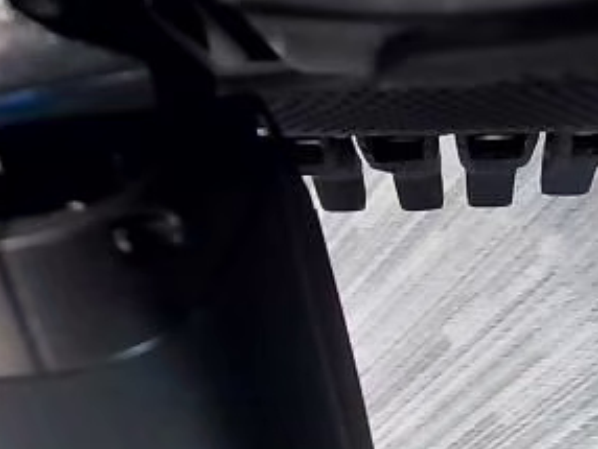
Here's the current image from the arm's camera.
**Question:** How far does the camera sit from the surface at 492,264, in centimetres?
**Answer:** 65.2 cm

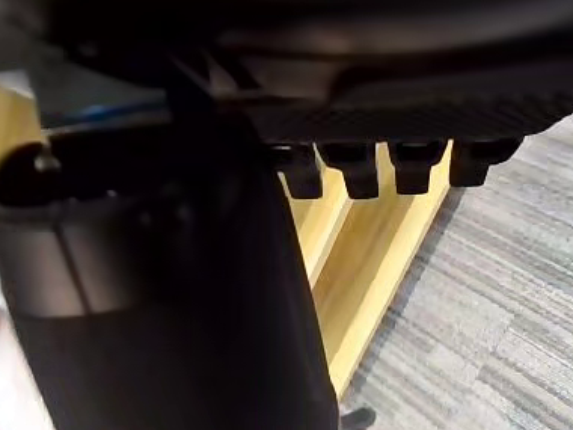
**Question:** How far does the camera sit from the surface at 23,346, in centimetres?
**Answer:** 5.6 cm

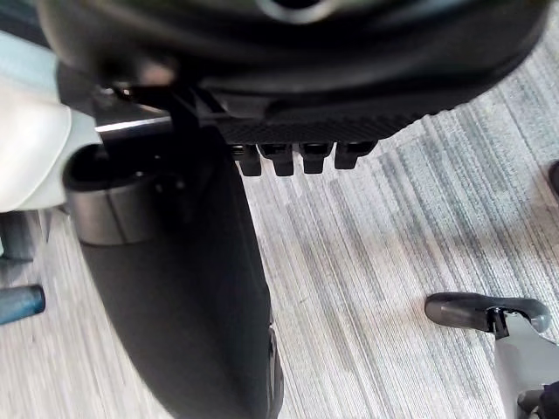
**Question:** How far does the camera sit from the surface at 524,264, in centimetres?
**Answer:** 47.5 cm

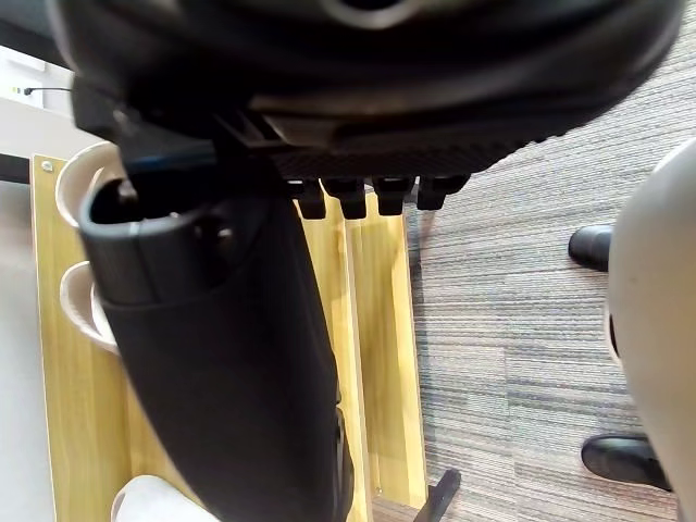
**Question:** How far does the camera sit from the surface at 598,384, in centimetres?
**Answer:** 50.5 cm

